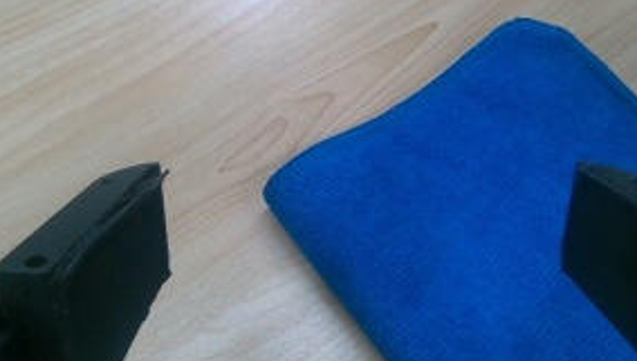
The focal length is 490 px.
### the camera and the point at (225,220) more than 10 inches apart?
no

### the camera and the point at (434,279) more than 10 inches apart?
no

### the camera and the point at (326,61) more than 7 inches apart?
yes

### the camera and the point at (21,189) more than 9.7 inches apart?
no

### the camera and the point at (151,84) more than 10 inches apart?
no

### the camera and the point at (245,218) more than 6 inches apart?
yes

### what is distance of the point at (523,135) to the camera
Use inches. Round it.
I'd estimate 8 inches.

### What is the true 3D distance from the point at (225,220) to the point at (151,84) in inches? Round it.
The distance is about 3 inches.

